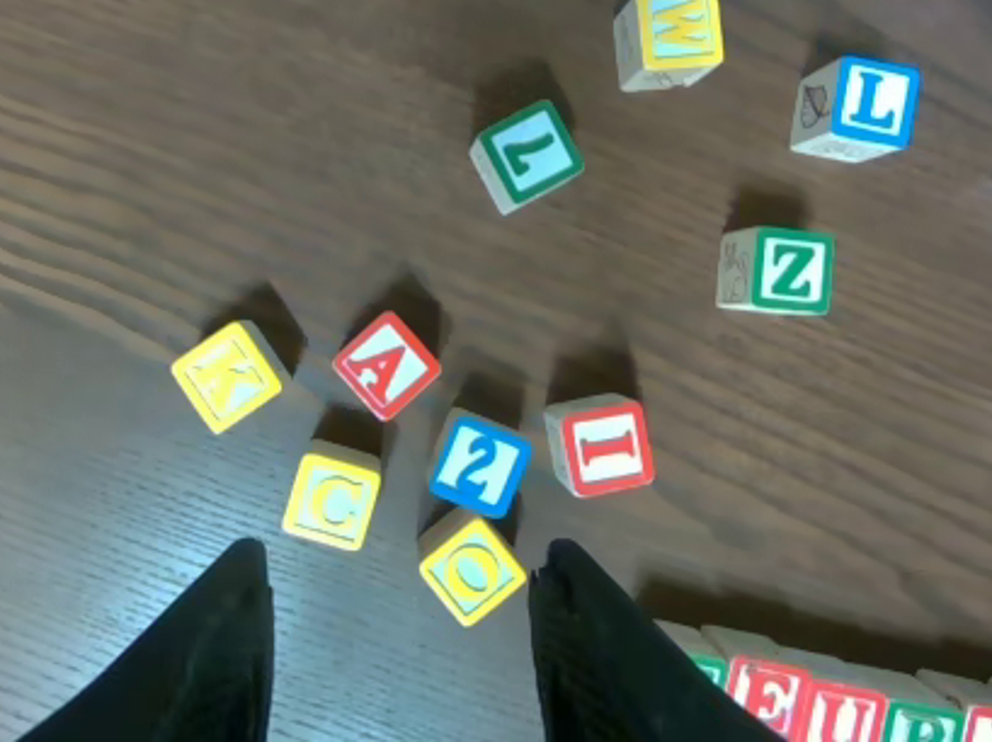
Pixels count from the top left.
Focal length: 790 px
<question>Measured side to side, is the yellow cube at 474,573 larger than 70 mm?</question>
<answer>No</answer>
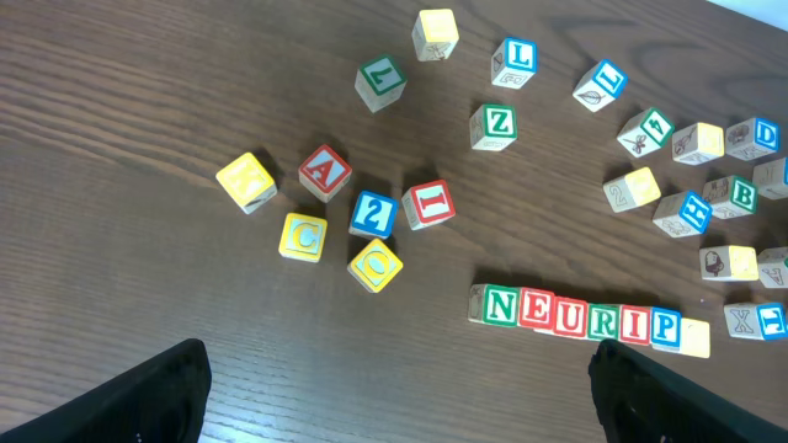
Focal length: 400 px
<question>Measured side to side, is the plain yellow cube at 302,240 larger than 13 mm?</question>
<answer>Yes</answer>
